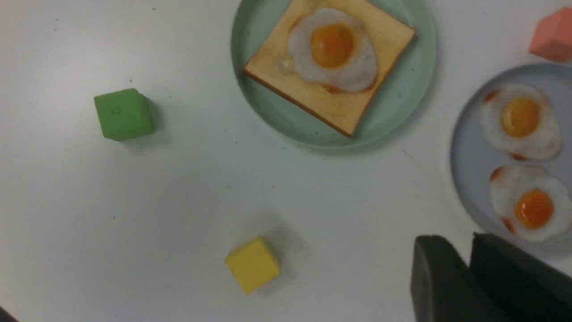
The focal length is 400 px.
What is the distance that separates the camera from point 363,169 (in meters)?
0.41

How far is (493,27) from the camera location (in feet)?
1.40

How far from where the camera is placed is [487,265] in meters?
0.11

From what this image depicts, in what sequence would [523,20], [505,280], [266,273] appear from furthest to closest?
1. [523,20]
2. [266,273]
3. [505,280]

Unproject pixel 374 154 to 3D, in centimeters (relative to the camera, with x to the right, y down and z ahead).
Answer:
(8.9, -1.1, 41.3)

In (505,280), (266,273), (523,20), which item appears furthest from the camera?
(523,20)

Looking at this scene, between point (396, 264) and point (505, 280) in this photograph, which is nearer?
point (505, 280)

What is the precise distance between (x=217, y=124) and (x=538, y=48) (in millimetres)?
334

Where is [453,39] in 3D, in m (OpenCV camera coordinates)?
(0.173, -0.129, 0.422)

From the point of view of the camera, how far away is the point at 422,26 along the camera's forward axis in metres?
0.41

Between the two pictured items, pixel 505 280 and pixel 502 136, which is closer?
pixel 505 280

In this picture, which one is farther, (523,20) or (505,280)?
(523,20)

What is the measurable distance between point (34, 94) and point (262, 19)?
22.9 centimetres

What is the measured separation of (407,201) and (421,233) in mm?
35

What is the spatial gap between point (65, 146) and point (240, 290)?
21.7 cm

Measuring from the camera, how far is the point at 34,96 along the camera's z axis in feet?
1.26

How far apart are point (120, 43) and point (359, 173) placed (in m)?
0.27

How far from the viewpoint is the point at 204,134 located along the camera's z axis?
39.9 cm

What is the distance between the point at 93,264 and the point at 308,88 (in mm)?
264

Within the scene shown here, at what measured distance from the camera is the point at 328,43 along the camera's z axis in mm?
376

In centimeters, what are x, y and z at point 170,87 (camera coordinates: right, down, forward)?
(-11.4, -7.5, 39.6)

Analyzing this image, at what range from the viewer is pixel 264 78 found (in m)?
0.38

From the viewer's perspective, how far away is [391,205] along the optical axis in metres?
0.41
